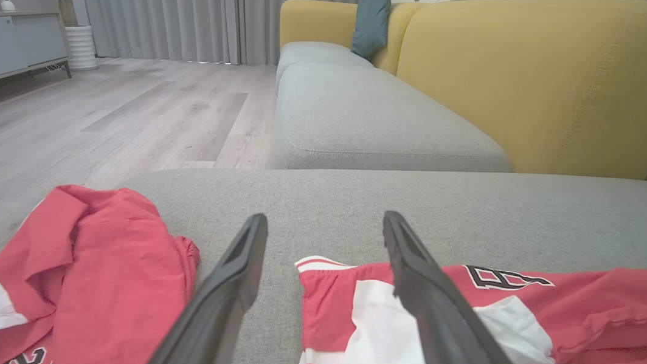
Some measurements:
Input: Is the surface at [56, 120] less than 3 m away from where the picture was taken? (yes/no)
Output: Yes
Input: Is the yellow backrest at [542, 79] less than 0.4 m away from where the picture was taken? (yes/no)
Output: No
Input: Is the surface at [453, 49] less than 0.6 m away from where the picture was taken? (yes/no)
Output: No
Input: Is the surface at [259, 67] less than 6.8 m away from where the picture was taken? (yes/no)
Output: Yes
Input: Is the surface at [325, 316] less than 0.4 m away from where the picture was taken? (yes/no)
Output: Yes
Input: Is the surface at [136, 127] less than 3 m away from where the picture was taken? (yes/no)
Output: Yes
